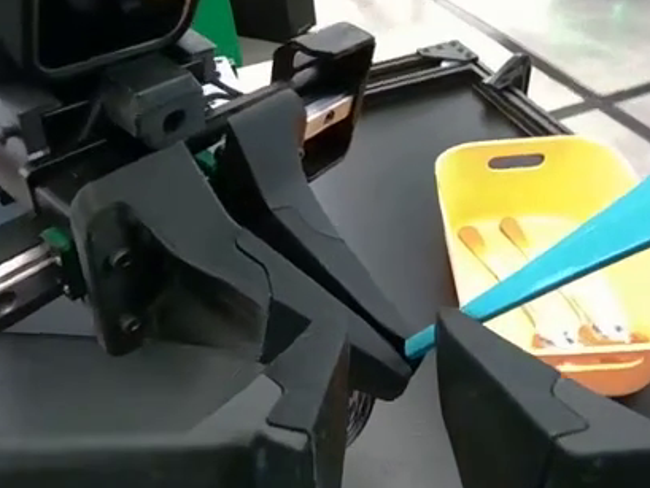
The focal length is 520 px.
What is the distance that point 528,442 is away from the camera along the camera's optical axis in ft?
0.213

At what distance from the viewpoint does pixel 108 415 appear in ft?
1.267

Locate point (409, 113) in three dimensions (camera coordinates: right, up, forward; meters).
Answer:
(0.106, 0.163, 0.649)

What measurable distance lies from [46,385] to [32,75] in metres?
0.361

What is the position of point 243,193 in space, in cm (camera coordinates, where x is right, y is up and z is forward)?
(-2.2, 1.4, 14.3)

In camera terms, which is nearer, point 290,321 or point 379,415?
point 290,321

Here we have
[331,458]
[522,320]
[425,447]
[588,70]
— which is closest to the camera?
[331,458]

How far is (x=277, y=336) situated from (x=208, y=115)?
6.2cm

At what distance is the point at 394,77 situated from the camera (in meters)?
0.706

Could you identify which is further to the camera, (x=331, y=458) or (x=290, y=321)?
(x=290, y=321)

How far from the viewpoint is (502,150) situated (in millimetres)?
430

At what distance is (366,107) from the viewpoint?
2.204 feet

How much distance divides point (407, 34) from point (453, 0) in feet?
2.133

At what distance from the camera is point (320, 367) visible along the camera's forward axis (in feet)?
0.256

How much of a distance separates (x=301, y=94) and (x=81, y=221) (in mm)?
93

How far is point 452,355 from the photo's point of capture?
0.095 meters

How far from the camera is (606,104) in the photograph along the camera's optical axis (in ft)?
6.379

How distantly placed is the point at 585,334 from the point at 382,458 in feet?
0.584

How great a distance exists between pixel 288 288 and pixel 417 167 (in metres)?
0.459

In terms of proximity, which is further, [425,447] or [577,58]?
[577,58]

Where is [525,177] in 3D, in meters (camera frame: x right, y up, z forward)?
(0.176, 0.059, 0.448)

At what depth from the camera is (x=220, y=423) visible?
0.062 m

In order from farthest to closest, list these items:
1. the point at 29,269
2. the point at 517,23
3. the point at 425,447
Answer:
the point at 517,23, the point at 425,447, the point at 29,269
